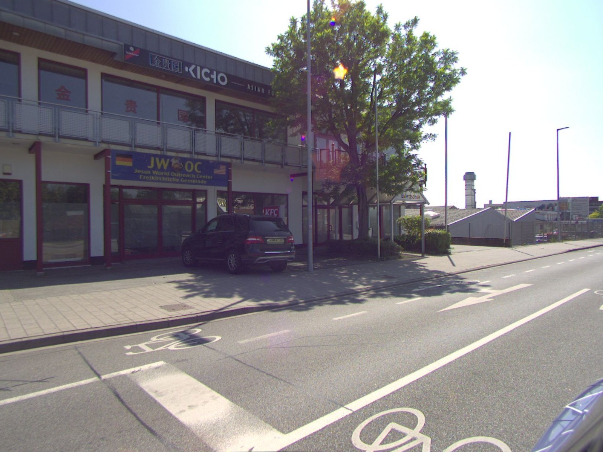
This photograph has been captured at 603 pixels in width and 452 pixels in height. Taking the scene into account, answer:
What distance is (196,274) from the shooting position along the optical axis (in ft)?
36.0

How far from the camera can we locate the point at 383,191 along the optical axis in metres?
16.0

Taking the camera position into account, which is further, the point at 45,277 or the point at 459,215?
the point at 459,215

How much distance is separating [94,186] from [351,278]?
9.62 metres

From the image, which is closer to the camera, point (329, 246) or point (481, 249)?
point (329, 246)

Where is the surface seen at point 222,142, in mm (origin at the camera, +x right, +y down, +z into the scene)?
(-3184, -3243, 14827)

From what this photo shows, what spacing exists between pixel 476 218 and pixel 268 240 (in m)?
27.9

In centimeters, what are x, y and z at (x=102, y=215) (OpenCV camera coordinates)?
(-728, -37, 1323)

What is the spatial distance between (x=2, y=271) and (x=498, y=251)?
73.4 feet

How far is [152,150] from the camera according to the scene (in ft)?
42.3

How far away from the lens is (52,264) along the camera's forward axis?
12.2 metres

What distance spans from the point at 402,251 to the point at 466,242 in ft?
35.5

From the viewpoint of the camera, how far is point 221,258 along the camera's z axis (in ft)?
37.6

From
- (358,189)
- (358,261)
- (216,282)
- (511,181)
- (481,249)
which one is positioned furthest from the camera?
(511,181)

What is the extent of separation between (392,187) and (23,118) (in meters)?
14.0

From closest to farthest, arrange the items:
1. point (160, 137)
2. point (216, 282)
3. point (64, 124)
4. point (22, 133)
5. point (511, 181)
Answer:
point (216, 282)
point (22, 133)
point (64, 124)
point (160, 137)
point (511, 181)

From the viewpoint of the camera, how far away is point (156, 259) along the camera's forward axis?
14.5m

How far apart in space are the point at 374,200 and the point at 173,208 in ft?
29.8

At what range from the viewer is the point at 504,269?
1388cm

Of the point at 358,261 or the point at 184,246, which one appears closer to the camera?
the point at 184,246

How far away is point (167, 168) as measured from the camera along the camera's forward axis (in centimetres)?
1329

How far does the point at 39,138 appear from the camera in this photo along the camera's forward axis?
1051 cm

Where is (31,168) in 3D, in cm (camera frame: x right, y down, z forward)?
(-886, -182, 1170)
